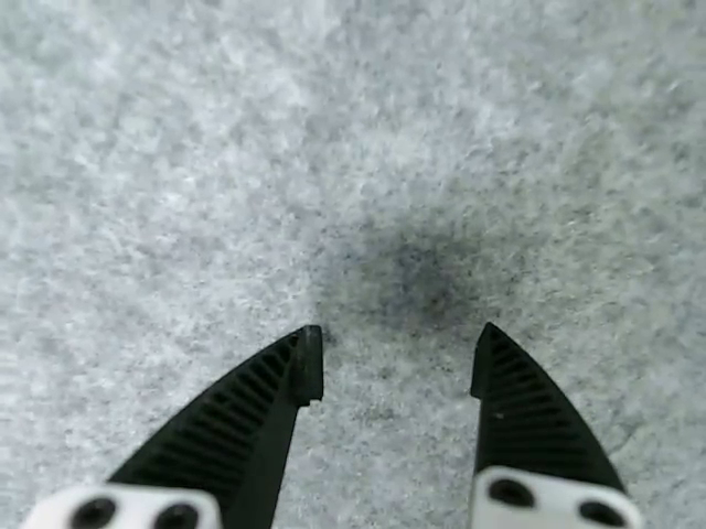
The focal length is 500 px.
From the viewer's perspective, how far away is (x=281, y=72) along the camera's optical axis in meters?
0.097

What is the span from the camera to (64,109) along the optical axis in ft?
0.331

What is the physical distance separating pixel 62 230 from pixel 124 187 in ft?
0.060

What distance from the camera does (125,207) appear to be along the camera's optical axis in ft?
0.360

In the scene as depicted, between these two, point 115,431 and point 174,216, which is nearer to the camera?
point 174,216

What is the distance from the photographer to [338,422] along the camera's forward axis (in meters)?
0.138

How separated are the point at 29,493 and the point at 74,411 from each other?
1.55 inches

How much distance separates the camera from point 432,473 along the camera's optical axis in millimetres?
146

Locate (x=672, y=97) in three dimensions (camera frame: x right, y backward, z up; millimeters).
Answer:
(67, -100, 32)

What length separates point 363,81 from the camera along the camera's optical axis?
9.8 centimetres

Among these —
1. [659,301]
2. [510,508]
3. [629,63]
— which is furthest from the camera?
[659,301]

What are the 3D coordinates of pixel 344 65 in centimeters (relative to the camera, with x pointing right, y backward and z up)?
(0.1, -9.7, 3.7)

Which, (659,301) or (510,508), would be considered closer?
(510,508)

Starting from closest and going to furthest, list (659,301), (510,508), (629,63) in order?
(510,508) → (629,63) → (659,301)

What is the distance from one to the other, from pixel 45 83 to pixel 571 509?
11.8cm

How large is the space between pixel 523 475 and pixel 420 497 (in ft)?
0.277

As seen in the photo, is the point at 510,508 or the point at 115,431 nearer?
the point at 510,508

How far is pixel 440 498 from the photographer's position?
0.151 metres

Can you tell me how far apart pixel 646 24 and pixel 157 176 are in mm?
101

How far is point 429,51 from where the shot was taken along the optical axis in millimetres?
96

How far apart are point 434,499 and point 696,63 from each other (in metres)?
0.130

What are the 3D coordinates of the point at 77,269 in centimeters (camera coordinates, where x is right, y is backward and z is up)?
(-6.0, -11.6, -0.2)

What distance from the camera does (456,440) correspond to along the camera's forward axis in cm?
14.1
